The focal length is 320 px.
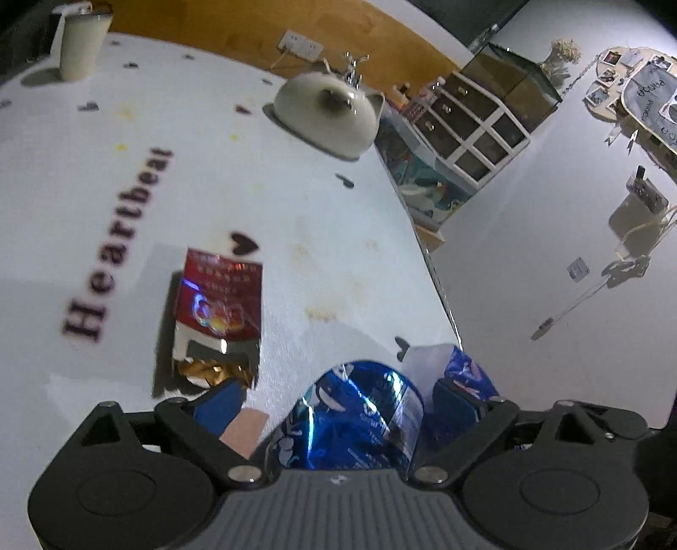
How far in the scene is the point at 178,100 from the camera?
325 millimetres

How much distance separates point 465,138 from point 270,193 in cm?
80.4

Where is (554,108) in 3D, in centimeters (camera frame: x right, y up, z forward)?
(73.5, 68.4, 71.8)

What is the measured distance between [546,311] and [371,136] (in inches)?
26.35

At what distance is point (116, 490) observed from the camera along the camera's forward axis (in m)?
0.046

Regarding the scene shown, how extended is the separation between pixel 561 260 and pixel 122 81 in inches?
41.63

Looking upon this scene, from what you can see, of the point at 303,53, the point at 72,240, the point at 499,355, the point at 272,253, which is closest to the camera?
the point at 72,240

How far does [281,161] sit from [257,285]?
0.759ft

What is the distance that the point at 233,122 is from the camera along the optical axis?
36.0 centimetres

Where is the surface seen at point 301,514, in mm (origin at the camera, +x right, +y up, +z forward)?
(-7, -39, 50)

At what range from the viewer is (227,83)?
42.8 centimetres

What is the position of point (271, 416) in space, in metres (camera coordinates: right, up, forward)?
(-0.042, -0.067, 0.186)

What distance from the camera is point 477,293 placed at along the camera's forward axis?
38.06 inches

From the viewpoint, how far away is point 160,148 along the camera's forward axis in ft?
0.846

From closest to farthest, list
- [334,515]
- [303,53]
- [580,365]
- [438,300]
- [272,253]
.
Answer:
[334,515], [272,253], [438,300], [580,365], [303,53]

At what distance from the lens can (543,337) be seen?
738mm

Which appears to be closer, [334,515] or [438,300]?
[334,515]

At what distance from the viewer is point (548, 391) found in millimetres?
690

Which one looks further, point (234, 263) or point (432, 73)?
point (432, 73)

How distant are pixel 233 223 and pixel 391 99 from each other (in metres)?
1.196

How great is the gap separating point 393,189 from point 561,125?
79.5 cm

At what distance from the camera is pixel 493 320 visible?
894 mm
